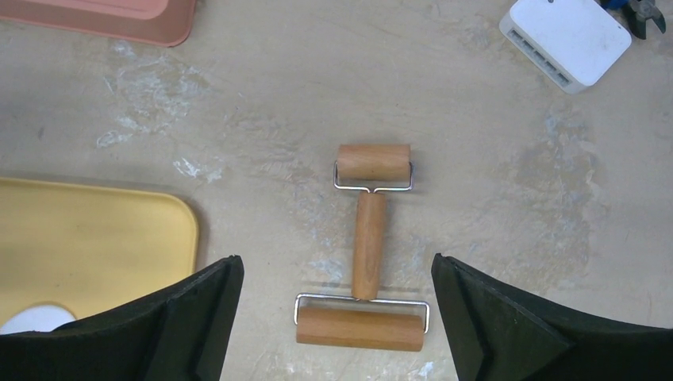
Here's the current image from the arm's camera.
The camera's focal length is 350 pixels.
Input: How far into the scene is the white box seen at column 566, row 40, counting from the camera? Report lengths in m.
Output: 0.314 metres, roughly.
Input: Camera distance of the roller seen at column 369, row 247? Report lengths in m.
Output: Around 0.287 metres.
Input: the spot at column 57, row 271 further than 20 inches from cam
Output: No.
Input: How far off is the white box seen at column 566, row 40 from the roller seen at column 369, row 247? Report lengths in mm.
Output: That's roughly 263 millimetres.
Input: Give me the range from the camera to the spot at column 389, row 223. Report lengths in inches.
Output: That's 12.5 inches.
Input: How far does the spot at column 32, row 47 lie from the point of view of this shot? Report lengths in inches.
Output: 12.6 inches, roughly.
